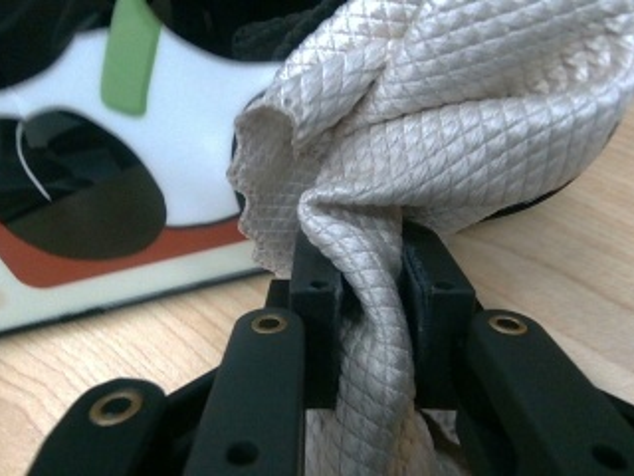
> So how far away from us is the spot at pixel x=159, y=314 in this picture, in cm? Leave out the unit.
13
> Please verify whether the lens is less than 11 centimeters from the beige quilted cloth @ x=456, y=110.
Yes.
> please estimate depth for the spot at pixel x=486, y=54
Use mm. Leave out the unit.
72
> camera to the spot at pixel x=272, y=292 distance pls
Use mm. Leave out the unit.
87
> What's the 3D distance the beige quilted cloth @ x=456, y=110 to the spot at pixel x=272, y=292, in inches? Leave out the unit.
2
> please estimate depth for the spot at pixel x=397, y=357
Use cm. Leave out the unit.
8
